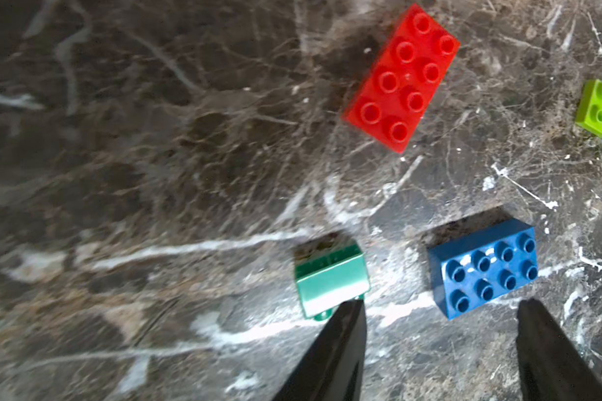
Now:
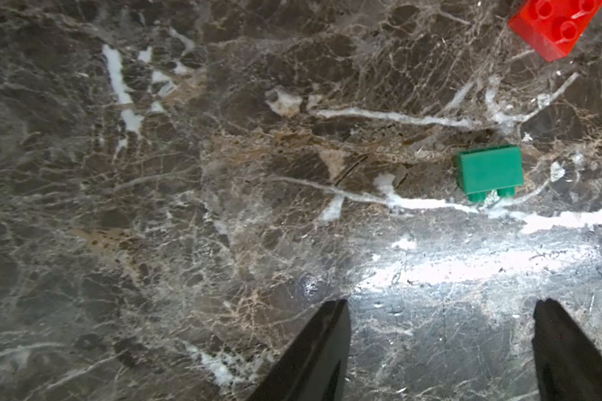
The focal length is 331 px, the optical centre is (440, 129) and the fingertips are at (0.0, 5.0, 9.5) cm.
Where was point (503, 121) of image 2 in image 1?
[348, 220]
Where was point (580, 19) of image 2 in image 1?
[410, 118]
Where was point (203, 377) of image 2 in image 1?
out of view
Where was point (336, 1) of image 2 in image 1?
[104, 121]
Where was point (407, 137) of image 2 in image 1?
[231, 264]
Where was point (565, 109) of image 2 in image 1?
[413, 194]
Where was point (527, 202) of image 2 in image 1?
[382, 296]
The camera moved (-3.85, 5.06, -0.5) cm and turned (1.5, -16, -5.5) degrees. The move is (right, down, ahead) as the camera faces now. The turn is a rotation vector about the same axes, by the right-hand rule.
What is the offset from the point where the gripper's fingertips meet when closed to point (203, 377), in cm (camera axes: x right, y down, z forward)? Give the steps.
Match in image 1: out of view, so can't triangulate
Estimated depth ~ 16.4 cm
Right of the camera ~ -11.8 cm
Down from the camera ~ 11.6 cm
Offset = (right, down, depth) - fingertips = (-11.8, 11.6, 16.4) - (0.0, 5.0, 9.5) = (-11.8, 6.6, 6.9) cm
Is that point where the fingertips would close? no
